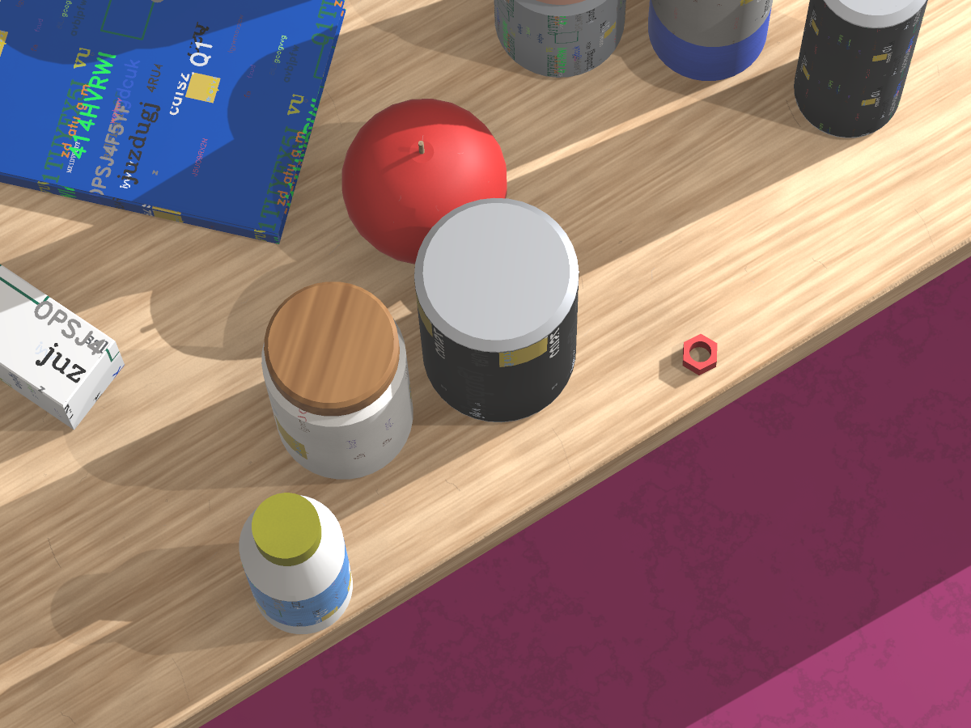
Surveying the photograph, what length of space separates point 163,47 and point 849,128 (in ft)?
1.121

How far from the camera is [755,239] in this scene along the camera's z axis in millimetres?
1471

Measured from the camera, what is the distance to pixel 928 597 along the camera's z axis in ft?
7.744

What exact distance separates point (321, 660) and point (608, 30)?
38.89 inches

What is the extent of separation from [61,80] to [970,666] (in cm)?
109.9

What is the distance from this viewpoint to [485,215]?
1.359m

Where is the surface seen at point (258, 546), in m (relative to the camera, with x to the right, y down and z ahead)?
(-0.099, 0.080, 1.318)

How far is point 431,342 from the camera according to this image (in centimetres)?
137.6

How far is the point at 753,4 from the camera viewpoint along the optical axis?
1.429 metres

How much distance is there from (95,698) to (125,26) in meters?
0.339

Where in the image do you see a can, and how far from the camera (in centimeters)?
[498, 309], 134.4 centimeters

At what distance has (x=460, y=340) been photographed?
134.3 cm

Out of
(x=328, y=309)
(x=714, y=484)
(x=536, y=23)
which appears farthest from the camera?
(x=714, y=484)

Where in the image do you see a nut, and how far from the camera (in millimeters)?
(702, 344), 1448 millimeters

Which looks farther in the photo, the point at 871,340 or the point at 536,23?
the point at 871,340

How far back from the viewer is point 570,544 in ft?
7.805

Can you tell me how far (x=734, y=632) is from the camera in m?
2.353

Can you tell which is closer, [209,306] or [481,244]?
[481,244]

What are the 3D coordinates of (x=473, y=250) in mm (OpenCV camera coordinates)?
(-5, -51, 1353)
